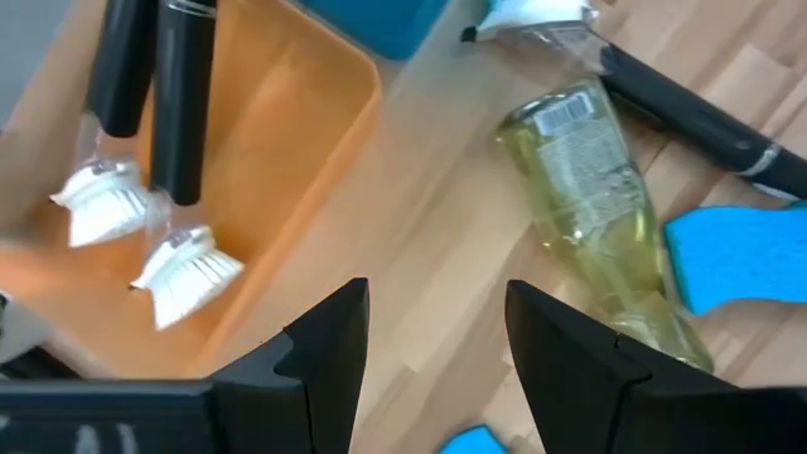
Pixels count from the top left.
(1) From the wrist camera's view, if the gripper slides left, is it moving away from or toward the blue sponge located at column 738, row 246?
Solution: away from
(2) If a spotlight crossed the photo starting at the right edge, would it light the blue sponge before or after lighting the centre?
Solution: before
